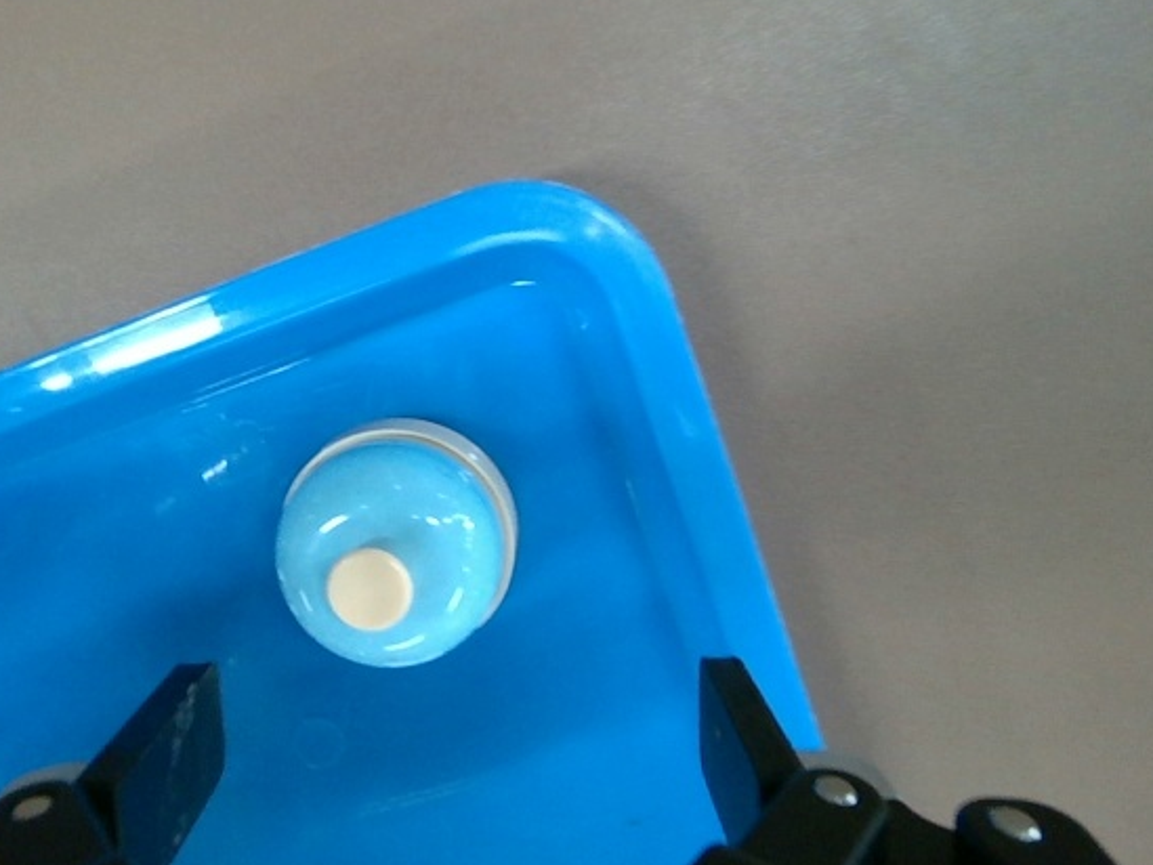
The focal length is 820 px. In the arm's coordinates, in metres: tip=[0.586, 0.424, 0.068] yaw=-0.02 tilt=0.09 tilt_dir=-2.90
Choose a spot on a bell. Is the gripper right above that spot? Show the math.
Bell: pixel (397, 546)
Going straight down, the gripper lands at: (480, 603)
Gap right in the picture ≈ -0.018 m
Gap up in the picture ≈ 0.017 m
Picture right, in the arm's axes = (cos(yaw), sin(yaw)) = (cos(-0.02), sin(-0.02)) = (1.000, -0.020)
Picture up, in the arm's axes = (-sin(yaw), cos(yaw)) = (0.020, 1.000)
Move = gap right × picture right + gap up × picture up = -0.018 × (1.000, -0.020) + 0.017 × (0.020, 1.000) = (-0.018, 0.017) m
New position = tip + move = (0.586, 0.424) + (-0.018, 0.017) = (0.568, 0.441) m
Length of the move = √((-0.018)² + 0.017²) = 0.025 m
Lined up (within 0.02 m)? 0.025 ≥ 0.02, so no
